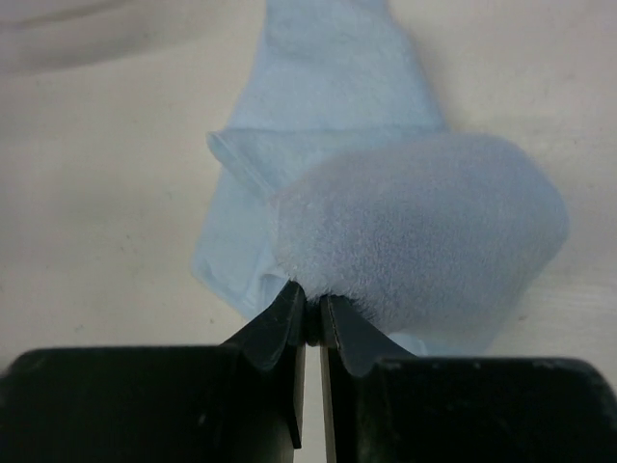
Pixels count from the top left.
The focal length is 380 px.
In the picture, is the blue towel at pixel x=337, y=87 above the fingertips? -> Yes.
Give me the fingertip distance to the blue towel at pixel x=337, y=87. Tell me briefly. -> 18.2 cm in a straight line.
